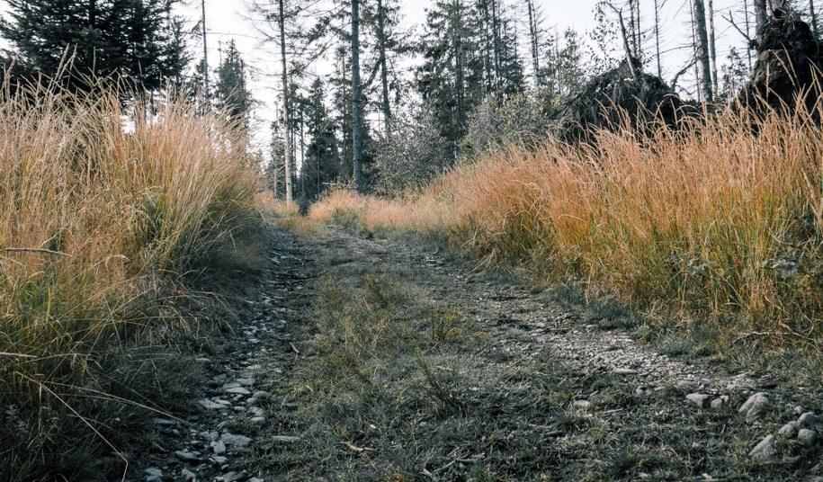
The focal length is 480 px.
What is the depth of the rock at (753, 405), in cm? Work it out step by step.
Edges: (765, 393), (744, 416)
Physical size ≈ 12.3 cm
Apparent size = √((765 − 744)² + (416 − 393)²) = 31 px
Depth = focal length × physical size ÷ apparent size = 480 × 12.3 ÷ 31 = 190.5 cm
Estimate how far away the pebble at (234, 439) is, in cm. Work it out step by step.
Edges: (220, 438), (250, 443)
Physical size ≈ 13.9 cm
Apparent size = √((250 − 220)² + (443 − 438)²) = 30 px
Depth = focal length × physical size ÷ apparent size = 480 × 13.9 ÷ 30 = 222.4 cm
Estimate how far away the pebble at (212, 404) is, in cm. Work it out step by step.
Edges: (197, 401), (226, 407)
Physical size ≈ 15.6 cm
Apparent size = √((226 − 197)² + (407 − 401)²) = 30 px
Depth = focal length × physical size ÷ apparent size = 480 × 15.6 ÷ 30 = 249.6 cm
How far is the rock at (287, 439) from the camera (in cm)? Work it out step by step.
Edges: (271, 437), (300, 439)
Physical size ≈ 13.2 cm
Apparent size = √((300 − 271)² + (439 − 437)²) = 29 px
Depth = focal length × physical size ÷ apparent size = 480 × 13.2 ÷ 29 = 218.5 cm
